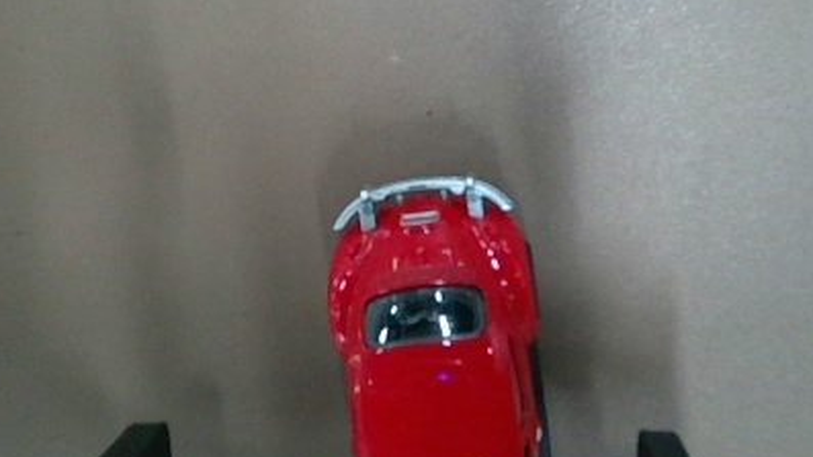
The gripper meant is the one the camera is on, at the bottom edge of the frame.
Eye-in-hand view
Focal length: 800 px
> to get to the toy at (433,289), which way does the gripper go and how far on each axis
Use a full sentence.
The fingertips need to go 5 mm to the right, 38 mm up and 14 mm back.
